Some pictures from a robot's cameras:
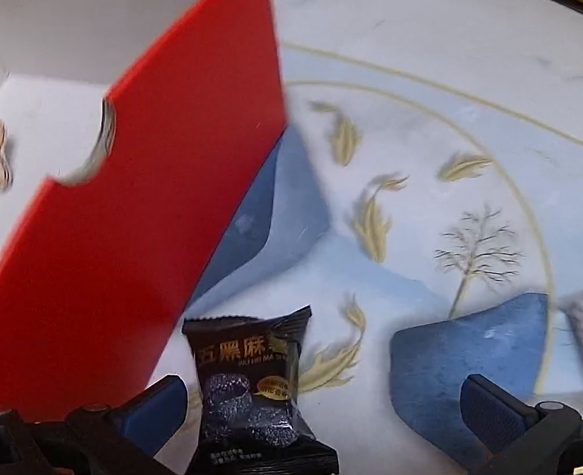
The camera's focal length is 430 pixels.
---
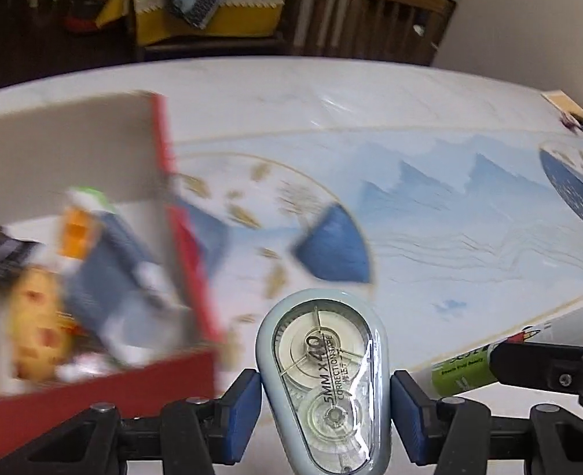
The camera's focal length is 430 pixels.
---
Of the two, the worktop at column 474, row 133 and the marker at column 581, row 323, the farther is the worktop.
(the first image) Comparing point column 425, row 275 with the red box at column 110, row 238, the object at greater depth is point column 425, row 275.
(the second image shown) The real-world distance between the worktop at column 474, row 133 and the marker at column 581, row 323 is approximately 49.7 cm.
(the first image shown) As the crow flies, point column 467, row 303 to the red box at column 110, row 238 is 15.2 cm.
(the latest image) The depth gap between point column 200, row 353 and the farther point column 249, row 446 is 7.1 cm.
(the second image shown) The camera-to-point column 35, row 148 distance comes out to 29.1 cm.
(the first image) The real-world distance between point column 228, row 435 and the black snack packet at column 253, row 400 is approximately 1.5 cm.
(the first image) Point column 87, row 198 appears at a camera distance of 11.8 cm.
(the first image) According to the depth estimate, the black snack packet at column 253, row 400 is 14.3 cm from the camera.
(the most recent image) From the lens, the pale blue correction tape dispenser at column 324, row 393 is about 14.2 cm away.
